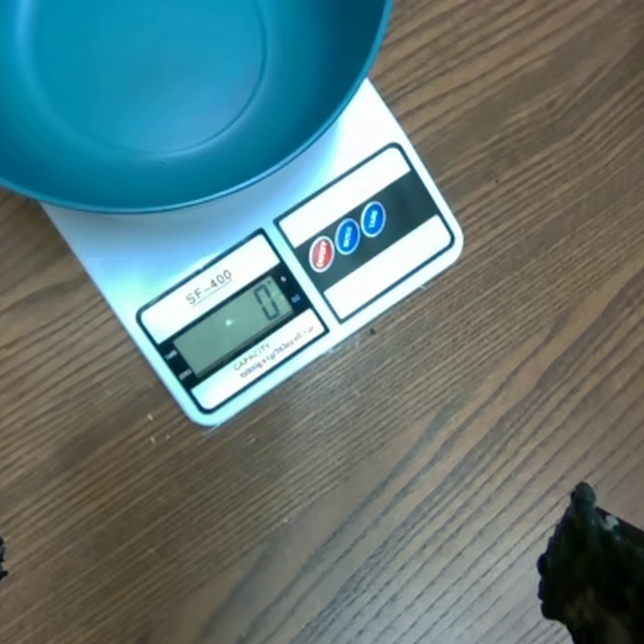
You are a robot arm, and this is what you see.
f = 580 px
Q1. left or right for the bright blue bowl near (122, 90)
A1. left

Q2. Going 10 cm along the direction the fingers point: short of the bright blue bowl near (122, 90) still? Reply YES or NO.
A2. YES

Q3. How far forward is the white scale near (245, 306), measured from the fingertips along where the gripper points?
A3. 16.3 cm

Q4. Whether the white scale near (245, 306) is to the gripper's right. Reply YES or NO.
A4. NO

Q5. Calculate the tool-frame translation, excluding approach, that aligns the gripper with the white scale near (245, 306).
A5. left 1.7 cm, down 3.4 cm

